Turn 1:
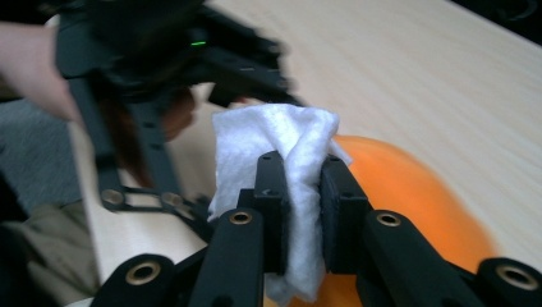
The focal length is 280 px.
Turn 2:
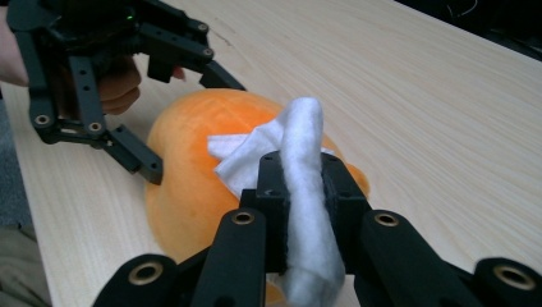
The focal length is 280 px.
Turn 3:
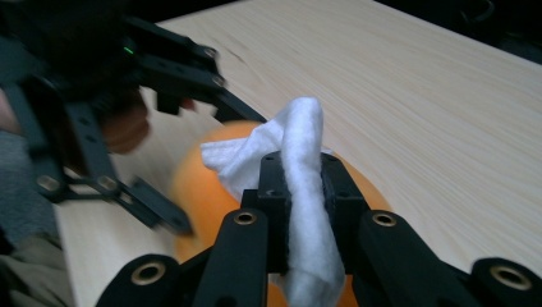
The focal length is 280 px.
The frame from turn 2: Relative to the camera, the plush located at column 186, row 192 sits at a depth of 4.6 inches.
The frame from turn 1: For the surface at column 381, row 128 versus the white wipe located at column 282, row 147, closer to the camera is the white wipe located at column 282, row 147.
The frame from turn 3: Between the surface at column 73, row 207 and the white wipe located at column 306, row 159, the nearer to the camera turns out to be the white wipe located at column 306, row 159.
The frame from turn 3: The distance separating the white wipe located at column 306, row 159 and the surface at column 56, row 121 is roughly 5.4 inches.
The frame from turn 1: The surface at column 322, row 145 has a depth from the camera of 3.7 inches.
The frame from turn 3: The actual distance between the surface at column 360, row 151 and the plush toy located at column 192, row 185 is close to 8.3 inches.
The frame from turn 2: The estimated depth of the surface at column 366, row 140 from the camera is 10.9 inches.
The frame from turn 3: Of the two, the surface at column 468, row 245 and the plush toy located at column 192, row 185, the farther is the surface at column 468, row 245.
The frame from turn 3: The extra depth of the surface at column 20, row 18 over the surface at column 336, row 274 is 1.4 inches.
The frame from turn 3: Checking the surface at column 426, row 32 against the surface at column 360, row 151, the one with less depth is the surface at column 360, row 151.
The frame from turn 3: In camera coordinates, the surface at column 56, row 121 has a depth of 5.7 inches.
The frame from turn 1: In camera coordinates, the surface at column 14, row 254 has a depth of 10.1 inches.
